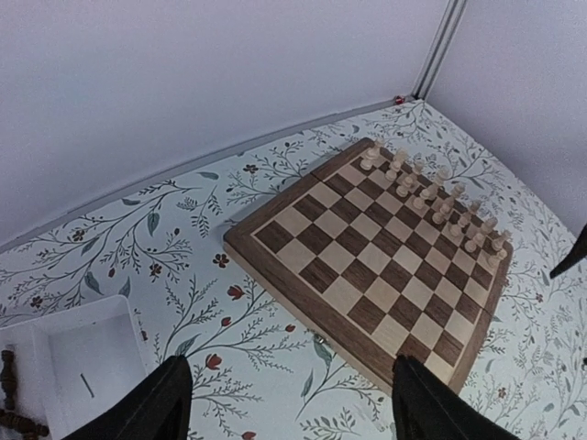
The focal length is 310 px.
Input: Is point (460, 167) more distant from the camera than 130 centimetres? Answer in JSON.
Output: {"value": false}
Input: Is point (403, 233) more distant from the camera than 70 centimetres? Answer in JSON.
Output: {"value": false}
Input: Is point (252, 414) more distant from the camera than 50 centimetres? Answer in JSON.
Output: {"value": false}
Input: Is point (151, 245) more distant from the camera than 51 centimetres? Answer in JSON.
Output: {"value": false}
